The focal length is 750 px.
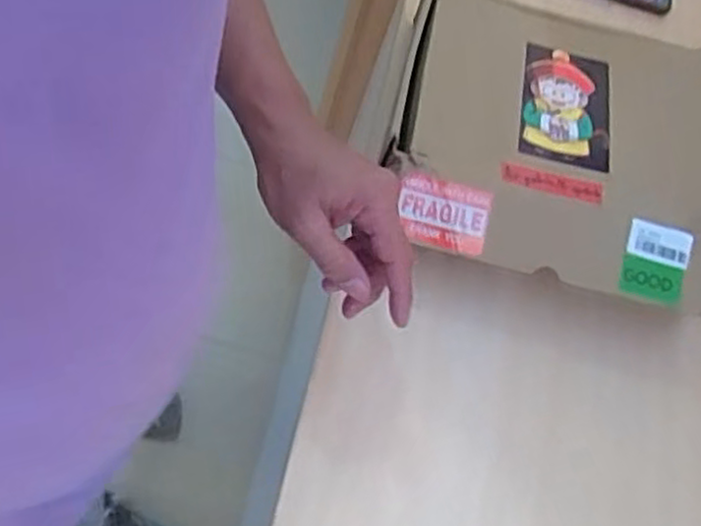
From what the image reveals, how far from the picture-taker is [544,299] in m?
0.64

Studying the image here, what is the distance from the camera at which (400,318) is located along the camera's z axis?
504mm

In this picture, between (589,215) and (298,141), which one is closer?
(298,141)

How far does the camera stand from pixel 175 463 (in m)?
1.30

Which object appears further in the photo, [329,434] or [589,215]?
[589,215]

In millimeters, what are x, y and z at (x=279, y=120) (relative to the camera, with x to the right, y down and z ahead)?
(-48, -96, 499)

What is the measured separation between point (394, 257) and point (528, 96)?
0.23m

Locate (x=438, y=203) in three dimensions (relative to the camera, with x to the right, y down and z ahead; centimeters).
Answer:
(6.9, -4.7, 59.1)

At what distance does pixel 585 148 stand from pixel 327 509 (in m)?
0.36

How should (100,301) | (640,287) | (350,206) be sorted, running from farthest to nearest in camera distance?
1. (640,287)
2. (350,206)
3. (100,301)

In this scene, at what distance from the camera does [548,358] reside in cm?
62.7

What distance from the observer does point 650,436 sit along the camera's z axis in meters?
0.61

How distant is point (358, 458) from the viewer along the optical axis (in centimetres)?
55.7

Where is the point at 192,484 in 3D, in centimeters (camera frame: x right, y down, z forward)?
(-27.4, 38.0, 128.5)

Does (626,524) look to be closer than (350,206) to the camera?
No

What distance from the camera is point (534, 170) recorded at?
60.9 centimetres

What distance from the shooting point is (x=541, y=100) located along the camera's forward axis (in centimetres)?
64.7

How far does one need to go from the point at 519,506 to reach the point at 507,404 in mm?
78

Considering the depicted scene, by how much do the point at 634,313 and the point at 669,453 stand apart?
0.12 meters

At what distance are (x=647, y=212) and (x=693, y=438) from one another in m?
0.18

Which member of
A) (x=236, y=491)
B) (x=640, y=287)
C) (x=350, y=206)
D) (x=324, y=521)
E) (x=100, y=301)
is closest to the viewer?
(x=100, y=301)

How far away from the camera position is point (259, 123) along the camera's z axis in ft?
1.66

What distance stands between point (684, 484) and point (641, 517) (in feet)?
0.15
